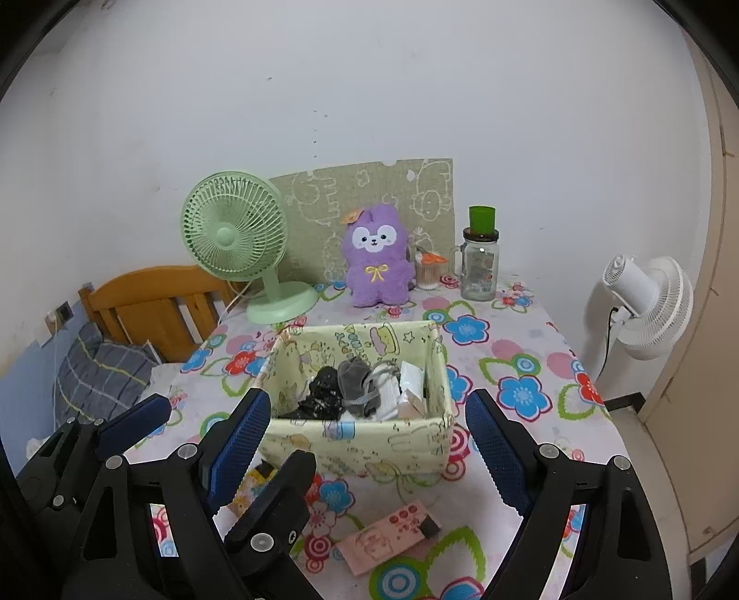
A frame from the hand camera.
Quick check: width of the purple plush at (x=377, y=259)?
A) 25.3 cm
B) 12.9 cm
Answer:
B) 12.9 cm
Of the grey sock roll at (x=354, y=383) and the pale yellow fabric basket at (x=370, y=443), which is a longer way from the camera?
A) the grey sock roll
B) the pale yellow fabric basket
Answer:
A) the grey sock roll
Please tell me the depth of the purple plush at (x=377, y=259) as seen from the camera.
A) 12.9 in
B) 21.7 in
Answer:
B) 21.7 in
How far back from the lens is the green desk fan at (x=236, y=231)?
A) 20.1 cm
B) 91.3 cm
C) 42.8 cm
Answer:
C) 42.8 cm
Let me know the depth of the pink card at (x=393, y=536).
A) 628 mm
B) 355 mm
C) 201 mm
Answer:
C) 201 mm
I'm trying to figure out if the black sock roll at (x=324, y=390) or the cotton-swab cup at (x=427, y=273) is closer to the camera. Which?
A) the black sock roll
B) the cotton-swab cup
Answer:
A) the black sock roll
